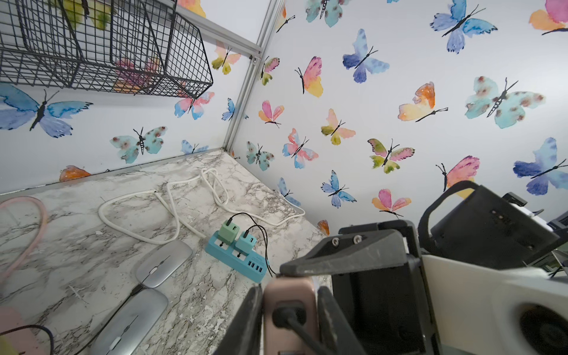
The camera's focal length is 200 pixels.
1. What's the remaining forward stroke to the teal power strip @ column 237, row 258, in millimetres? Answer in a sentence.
For the fingertips to be even with the teal power strip @ column 237, row 258, the arm must advance 291 millimetres.
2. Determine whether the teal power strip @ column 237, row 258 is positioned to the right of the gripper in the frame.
No.
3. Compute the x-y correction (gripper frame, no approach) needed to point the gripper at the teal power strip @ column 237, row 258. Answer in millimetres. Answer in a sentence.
Aligning the claw with the teal power strip @ column 237, row 258 in the gripper's frame takes 120 millimetres left and 288 millimetres down.
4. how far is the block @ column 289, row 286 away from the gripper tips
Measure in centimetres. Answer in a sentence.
From the end effector fingertips to the block @ column 289, row 286 it is 1.2 centimetres.
